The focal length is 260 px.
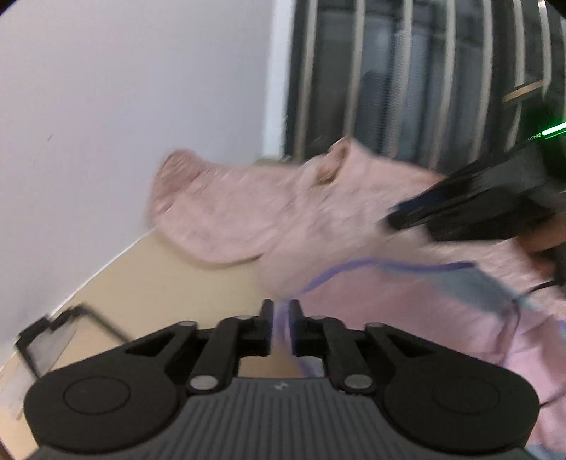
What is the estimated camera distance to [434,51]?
53.9 cm

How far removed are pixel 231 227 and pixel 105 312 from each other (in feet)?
0.685

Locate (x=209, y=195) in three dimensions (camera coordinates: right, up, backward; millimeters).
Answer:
(-130, 80, -455)

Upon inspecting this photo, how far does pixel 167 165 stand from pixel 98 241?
0.158 m

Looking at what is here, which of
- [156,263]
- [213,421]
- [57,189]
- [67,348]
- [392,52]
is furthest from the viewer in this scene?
[392,52]

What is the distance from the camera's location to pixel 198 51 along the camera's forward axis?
35.8 centimetres

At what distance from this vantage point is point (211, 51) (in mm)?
393

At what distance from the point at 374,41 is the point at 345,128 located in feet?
0.951

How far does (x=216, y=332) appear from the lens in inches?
3.44

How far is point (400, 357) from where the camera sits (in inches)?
2.63

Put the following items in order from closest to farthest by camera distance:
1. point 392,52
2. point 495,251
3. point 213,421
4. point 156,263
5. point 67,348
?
point 213,421 < point 67,348 < point 156,263 < point 495,251 < point 392,52

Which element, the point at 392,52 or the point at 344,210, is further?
the point at 392,52

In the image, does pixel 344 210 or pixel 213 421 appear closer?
pixel 213 421

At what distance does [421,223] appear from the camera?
174mm

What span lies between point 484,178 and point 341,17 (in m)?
0.740

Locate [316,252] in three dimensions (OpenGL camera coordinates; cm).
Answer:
(4.1, -1.4, -31.9)

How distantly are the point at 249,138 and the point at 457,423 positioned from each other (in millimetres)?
761

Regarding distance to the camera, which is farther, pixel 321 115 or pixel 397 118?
pixel 321 115

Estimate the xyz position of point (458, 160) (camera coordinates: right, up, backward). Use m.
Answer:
(0.550, 0.252, -0.666)

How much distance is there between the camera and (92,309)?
206 mm

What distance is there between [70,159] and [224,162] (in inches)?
16.24

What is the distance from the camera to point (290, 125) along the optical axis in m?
0.794

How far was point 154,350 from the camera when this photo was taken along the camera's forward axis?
0.076 meters
